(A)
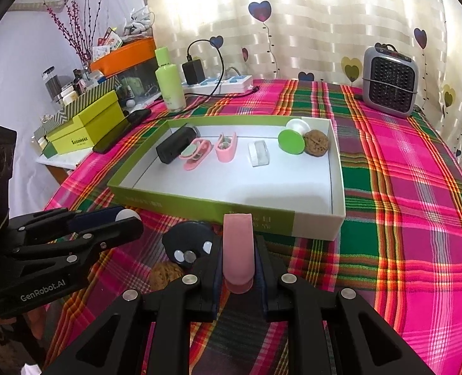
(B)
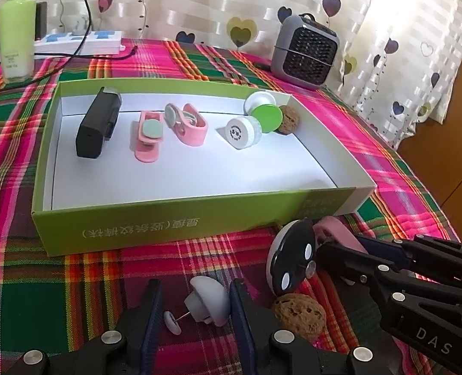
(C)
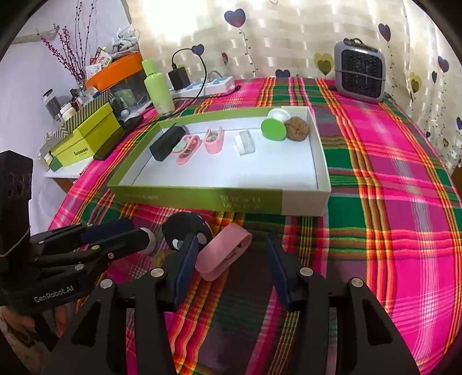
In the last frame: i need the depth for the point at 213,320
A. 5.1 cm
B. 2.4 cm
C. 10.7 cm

C

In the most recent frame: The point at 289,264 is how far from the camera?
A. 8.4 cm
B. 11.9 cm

A

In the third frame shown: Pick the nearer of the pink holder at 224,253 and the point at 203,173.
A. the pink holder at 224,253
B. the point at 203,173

A

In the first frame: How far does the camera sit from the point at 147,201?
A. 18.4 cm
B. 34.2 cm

A

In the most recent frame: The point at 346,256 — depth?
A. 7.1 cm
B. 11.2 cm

B

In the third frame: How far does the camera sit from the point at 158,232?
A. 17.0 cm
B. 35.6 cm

A

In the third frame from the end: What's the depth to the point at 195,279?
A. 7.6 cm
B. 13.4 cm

A

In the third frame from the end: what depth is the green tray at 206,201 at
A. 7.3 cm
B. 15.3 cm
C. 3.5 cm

B

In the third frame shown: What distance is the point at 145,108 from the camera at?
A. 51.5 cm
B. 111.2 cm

A

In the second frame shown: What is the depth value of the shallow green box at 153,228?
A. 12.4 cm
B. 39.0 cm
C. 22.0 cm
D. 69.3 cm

A

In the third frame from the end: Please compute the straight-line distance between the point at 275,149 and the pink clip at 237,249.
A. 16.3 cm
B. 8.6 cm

A

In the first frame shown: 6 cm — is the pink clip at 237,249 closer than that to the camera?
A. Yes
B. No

B

